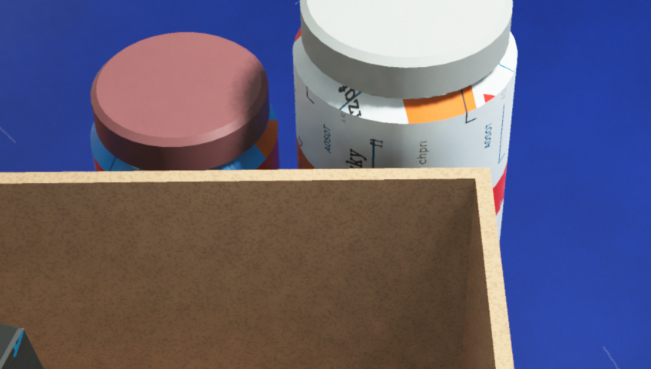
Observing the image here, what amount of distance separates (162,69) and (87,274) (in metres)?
0.075

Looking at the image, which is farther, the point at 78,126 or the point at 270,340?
the point at 78,126

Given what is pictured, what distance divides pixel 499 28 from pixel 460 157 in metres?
0.040

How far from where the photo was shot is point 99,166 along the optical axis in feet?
1.507

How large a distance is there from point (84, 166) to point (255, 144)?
0.477 feet

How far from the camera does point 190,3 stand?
66.2 cm

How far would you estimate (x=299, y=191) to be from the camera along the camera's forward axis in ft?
1.321

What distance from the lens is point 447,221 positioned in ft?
1.348

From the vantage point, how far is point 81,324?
44.1 cm

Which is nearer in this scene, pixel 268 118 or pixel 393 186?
pixel 393 186

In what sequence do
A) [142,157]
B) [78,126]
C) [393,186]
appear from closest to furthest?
[393,186] < [142,157] < [78,126]

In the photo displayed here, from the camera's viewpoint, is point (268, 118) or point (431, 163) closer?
point (431, 163)

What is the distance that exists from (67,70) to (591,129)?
0.742ft

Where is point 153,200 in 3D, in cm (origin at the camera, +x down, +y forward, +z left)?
(0.4, 40.5, 4.8)

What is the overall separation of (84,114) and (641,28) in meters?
0.248

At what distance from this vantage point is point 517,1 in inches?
25.93

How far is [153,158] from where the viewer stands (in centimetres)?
44.2

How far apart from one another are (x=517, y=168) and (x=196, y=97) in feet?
0.571

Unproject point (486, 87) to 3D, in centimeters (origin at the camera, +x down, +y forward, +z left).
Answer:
(-2.8, 41.3, -4.6)

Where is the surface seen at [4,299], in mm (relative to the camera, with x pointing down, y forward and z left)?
(34, 434, 97)

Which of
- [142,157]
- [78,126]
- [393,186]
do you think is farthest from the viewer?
[78,126]

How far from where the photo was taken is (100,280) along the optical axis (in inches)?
16.85

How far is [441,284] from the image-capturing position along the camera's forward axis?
429mm
